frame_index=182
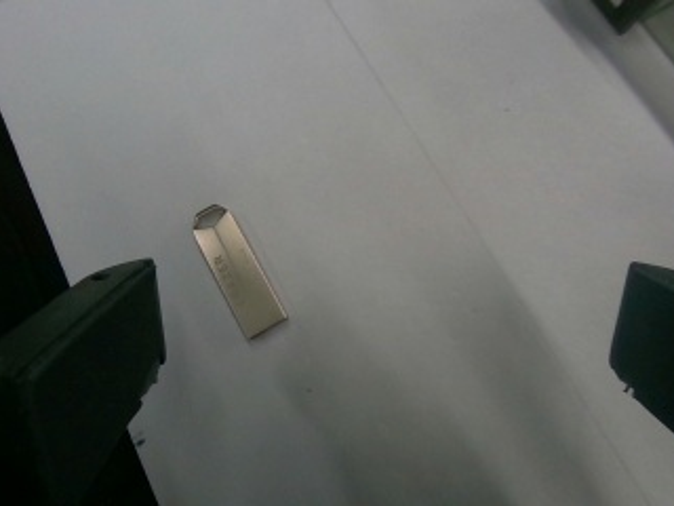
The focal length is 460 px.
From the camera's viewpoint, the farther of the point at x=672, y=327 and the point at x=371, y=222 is the point at x=371, y=222.
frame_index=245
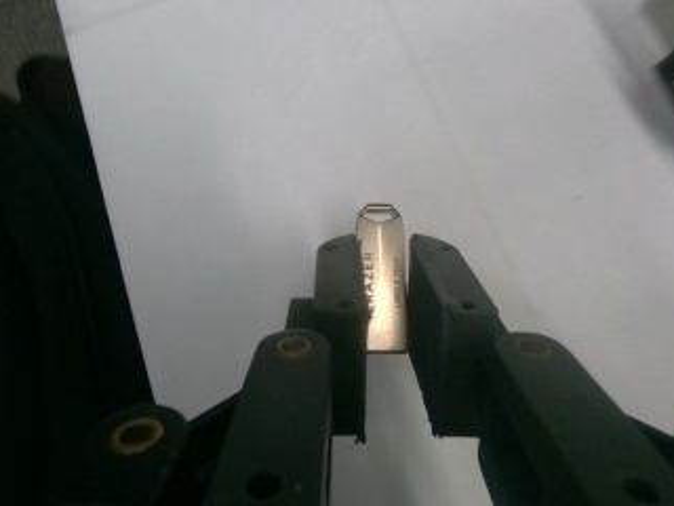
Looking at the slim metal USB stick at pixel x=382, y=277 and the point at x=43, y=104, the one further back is the point at x=43, y=104.
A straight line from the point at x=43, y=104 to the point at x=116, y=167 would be 11.8 centimetres long.
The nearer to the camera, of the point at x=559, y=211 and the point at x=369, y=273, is the point at x=369, y=273.
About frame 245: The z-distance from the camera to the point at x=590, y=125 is 14.2 centimetres.
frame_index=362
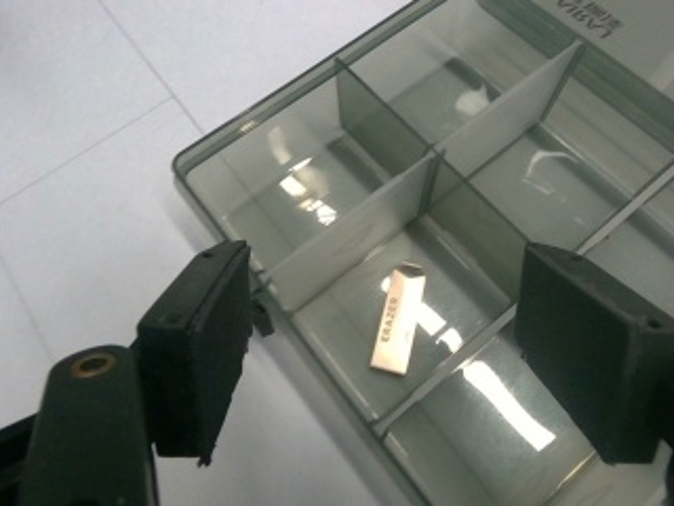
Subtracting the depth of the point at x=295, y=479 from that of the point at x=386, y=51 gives 2.9 centimetres.
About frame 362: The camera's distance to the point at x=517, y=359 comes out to 15.0 centimetres.
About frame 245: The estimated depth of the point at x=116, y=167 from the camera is 14.6 centimetres.
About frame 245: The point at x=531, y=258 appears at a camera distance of 13.3 centimetres.
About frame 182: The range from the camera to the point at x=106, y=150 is 14.0 centimetres.
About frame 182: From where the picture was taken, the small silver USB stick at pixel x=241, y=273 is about 13.0 centimetres away.
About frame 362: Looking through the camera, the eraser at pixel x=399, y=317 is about 15.3 centimetres away.
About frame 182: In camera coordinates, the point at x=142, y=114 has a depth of 14.2 centimetres.
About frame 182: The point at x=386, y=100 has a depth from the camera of 13.8 centimetres.
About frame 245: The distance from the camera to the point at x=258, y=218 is 14.1 centimetres.
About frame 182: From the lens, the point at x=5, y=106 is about 14.5 centimetres away.
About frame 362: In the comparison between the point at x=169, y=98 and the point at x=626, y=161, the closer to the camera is the point at x=626, y=161.
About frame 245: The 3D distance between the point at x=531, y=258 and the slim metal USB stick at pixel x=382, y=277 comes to 6.2 centimetres.
